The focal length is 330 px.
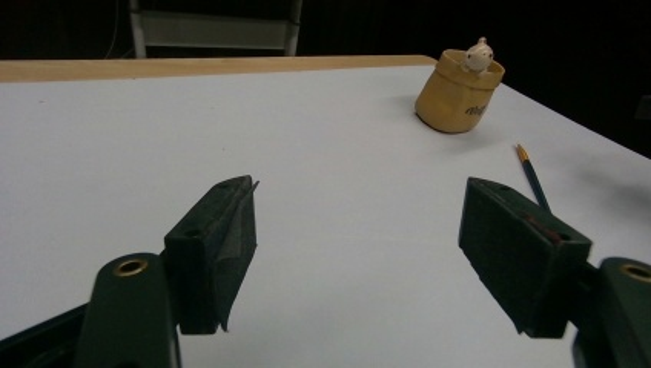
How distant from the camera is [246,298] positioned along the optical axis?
18.9 centimetres

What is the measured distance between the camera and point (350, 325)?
18.9cm

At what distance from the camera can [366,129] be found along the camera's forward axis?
372 mm

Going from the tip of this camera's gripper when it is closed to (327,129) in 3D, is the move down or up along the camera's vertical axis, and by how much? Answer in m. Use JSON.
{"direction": "up", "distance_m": 0.066}

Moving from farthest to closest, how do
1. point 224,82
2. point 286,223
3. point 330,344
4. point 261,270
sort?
point 224,82
point 286,223
point 261,270
point 330,344

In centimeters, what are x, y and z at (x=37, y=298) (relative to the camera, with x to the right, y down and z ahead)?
(-14.3, 5.7, 16.4)

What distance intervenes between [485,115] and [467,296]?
33.9 cm

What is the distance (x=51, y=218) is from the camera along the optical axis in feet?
0.659

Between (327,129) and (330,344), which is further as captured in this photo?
(327,129)

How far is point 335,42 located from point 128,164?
188.9 cm

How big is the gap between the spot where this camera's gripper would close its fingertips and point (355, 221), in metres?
0.145

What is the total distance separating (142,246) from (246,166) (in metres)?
0.105

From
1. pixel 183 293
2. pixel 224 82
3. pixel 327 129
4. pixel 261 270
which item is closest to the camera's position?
pixel 183 293

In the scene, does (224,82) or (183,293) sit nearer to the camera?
(183,293)

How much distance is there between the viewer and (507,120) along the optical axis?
1.583ft

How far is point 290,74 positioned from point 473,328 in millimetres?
371

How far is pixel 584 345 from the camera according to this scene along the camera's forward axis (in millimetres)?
65

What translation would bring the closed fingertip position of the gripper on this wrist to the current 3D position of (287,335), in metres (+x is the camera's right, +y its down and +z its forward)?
(-0.030, 0.073, 0.064)

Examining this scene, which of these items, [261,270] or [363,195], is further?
[363,195]

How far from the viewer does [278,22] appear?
5.685 ft

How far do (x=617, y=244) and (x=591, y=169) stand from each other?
14.7cm

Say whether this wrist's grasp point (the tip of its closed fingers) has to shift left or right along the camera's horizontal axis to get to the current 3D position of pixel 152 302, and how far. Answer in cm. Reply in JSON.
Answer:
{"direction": "left", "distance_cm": 3.9}

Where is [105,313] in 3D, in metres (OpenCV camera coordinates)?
(-0.036, 0.021, 0.054)

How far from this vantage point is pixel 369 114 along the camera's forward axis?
15.98 inches

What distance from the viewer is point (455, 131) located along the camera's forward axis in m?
0.401

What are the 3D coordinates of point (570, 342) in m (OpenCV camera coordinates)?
(0.156, 0.101, 0.211)

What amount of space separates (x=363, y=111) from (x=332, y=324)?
0.918 feet
